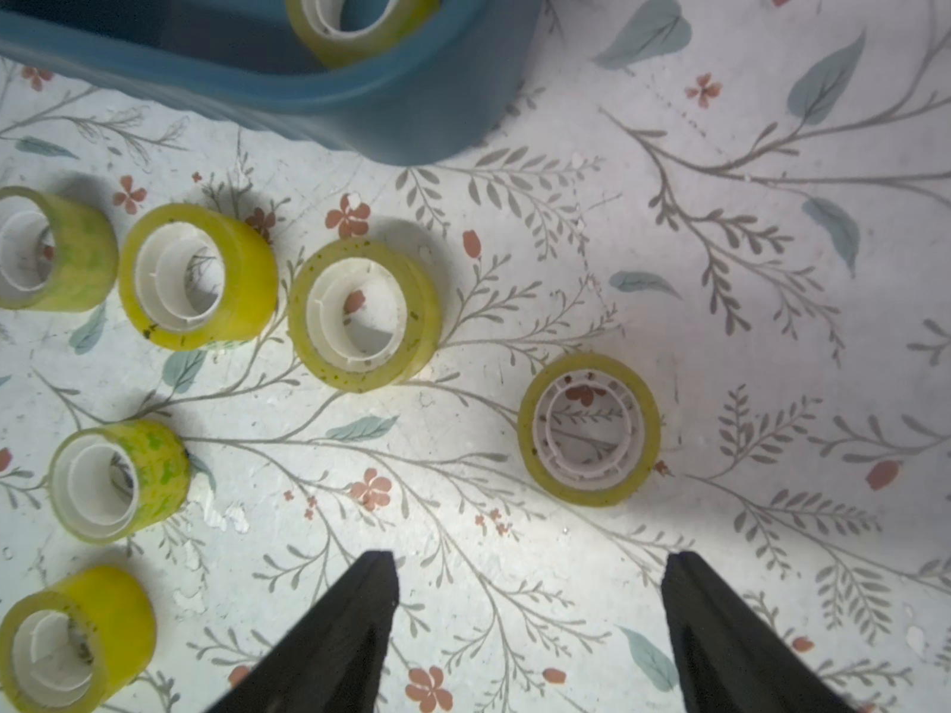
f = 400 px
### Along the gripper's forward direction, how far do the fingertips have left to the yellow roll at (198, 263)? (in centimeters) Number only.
9

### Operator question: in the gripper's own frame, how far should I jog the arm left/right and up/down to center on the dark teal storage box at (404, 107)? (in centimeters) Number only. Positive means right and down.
[-3, -9]

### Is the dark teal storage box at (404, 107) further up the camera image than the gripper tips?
yes

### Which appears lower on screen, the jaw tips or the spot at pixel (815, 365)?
the jaw tips

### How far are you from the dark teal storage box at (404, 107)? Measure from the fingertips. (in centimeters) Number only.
11

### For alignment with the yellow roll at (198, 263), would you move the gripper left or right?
left

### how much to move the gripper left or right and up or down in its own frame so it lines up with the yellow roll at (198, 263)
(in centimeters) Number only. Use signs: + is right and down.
[-13, -5]

